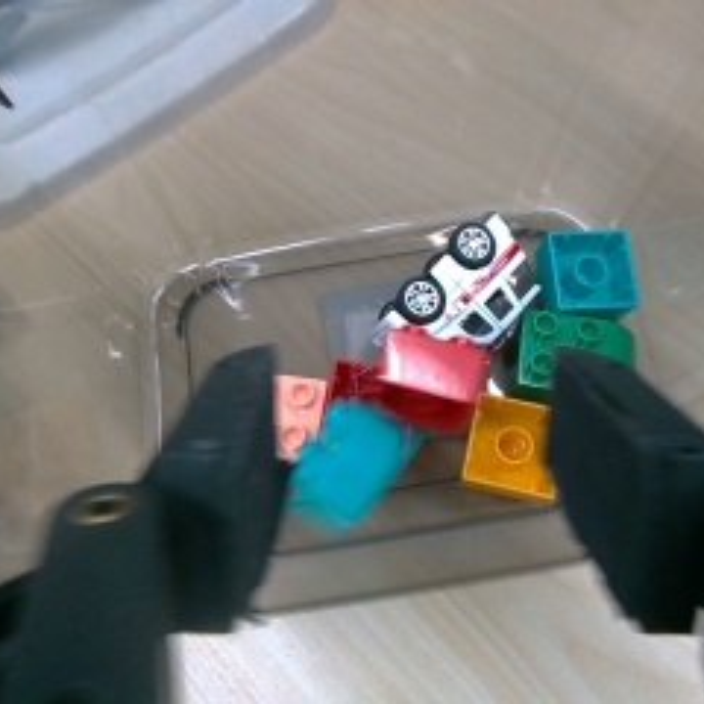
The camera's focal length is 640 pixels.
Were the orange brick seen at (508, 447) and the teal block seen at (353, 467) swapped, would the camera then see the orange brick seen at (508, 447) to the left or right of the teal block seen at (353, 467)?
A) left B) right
A
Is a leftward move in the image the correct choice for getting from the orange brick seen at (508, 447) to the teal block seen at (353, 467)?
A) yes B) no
A
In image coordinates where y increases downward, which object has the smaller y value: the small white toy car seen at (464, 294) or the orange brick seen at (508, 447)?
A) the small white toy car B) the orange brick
A
